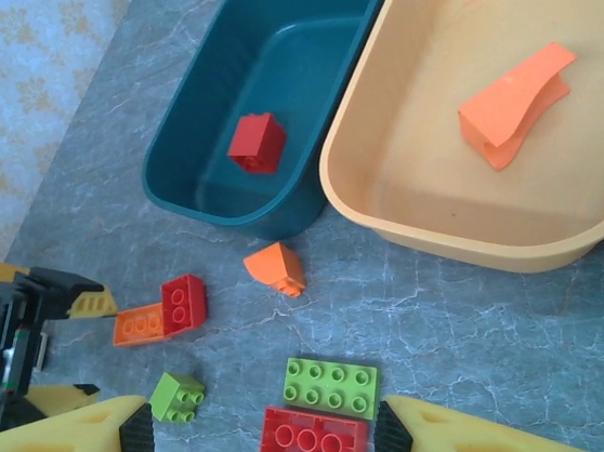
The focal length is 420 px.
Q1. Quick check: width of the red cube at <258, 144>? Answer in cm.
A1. 4.4

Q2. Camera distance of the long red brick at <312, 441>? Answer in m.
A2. 0.263

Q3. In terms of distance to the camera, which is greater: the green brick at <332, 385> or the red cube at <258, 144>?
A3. red cube

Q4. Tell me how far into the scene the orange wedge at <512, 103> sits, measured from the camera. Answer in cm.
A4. 24.7

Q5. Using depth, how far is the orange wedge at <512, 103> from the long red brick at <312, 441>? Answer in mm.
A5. 237

